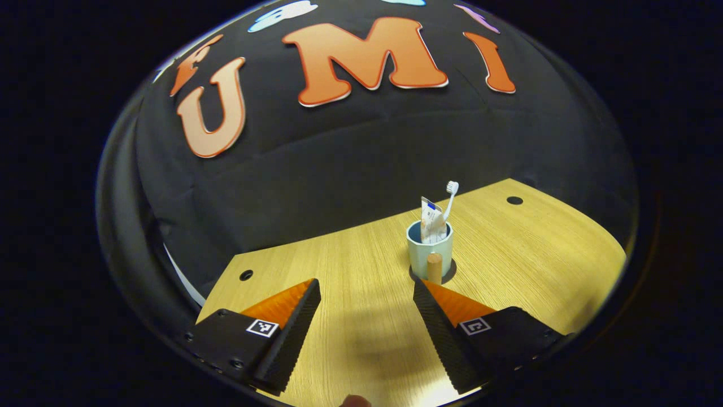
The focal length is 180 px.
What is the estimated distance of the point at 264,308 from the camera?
86 millimetres

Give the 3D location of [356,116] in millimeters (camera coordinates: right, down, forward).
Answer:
(-15, -281, 433)

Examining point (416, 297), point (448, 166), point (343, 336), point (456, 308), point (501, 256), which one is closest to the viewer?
point (456, 308)

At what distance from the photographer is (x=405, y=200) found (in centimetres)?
59.9

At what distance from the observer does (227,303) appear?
33.7cm

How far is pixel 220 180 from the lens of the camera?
18.49 inches

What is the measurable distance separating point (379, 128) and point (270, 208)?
17.57 inches

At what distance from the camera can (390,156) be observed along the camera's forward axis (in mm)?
509

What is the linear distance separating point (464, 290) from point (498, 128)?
0.64 meters

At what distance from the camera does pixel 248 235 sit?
1.974ft

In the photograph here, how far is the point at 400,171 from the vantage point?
540 millimetres

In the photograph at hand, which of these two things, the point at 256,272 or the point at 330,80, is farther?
the point at 256,272

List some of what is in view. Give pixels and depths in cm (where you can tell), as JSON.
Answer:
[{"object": "tabletop", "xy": [350, 265], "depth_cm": 41.0}, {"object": "cup", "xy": [426, 249], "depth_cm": 26.9}, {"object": "dark coaster", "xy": [449, 277], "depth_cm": 29.0}, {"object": "toothbrush", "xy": [452, 190]}]

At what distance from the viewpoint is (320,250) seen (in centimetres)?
50.2

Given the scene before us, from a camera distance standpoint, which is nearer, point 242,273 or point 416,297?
point 416,297

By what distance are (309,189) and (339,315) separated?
1.331ft

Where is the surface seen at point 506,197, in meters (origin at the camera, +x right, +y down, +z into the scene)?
(0.495, -0.040, 0.469)

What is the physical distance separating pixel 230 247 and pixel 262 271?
1.023 ft
